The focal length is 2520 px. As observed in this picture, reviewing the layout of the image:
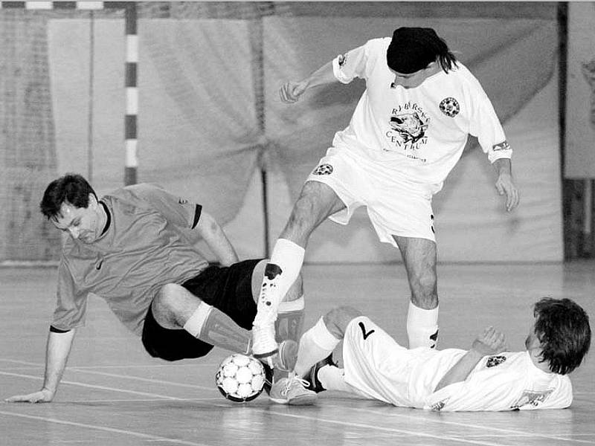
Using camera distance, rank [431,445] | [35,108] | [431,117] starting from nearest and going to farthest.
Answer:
[431,445], [431,117], [35,108]

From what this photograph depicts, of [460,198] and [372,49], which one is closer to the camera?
[372,49]

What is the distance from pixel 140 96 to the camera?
29.0 metres

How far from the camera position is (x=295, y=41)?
29594mm

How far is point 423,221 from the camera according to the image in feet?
42.4

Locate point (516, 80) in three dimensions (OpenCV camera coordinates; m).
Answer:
(2.68, -1.74, 30.72)

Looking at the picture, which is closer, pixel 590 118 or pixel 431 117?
pixel 431 117

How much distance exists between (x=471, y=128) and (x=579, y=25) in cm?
1811

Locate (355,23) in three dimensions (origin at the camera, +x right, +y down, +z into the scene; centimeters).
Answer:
(69, -237, 2980)

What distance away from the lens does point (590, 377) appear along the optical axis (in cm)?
1344

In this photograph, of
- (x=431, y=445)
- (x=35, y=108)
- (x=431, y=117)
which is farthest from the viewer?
(x=35, y=108)

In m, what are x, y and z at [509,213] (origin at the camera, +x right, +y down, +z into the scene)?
(2.62, -0.11, 30.98)

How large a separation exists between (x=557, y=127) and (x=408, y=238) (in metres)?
18.4

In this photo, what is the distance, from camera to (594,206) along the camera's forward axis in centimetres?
3297

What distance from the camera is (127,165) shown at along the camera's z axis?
1140 inches

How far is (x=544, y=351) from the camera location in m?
10.7

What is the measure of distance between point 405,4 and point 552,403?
19.8m

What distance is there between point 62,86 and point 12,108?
0.63m

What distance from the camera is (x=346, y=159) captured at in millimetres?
12914

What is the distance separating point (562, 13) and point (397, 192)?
1956cm

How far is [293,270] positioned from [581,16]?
757 inches

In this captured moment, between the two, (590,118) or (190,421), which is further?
(590,118)

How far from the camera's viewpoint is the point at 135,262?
1212cm
